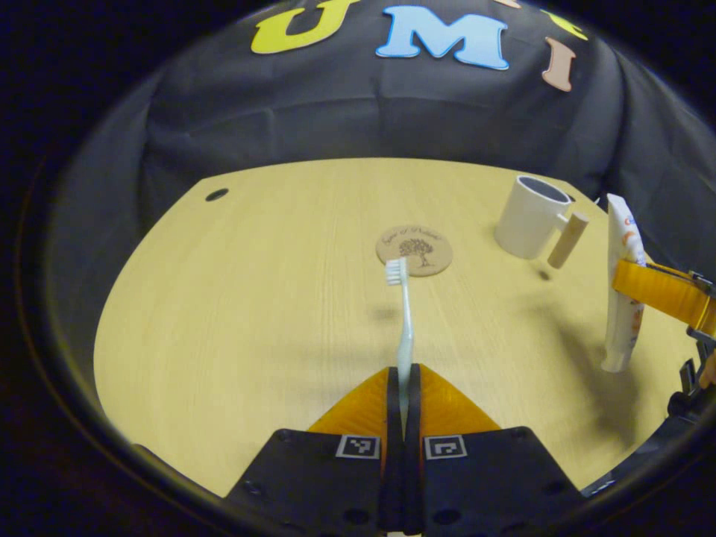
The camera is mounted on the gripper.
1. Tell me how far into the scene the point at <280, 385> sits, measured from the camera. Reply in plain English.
The z-distance from the camera to the point at <280, 385> is 17.8 centimeters.
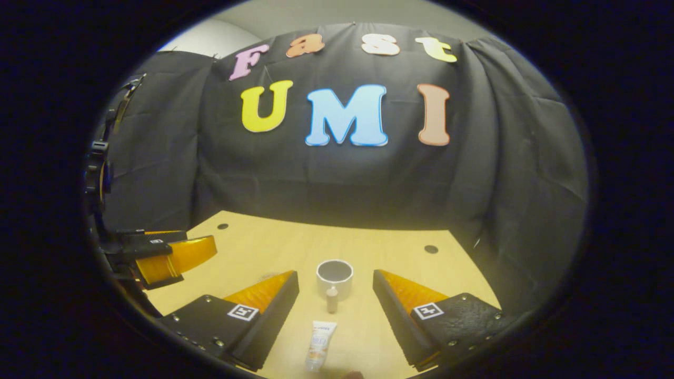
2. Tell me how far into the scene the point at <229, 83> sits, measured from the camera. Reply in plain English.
The z-distance from the camera to the point at <229, 83> is 57.5 centimeters.
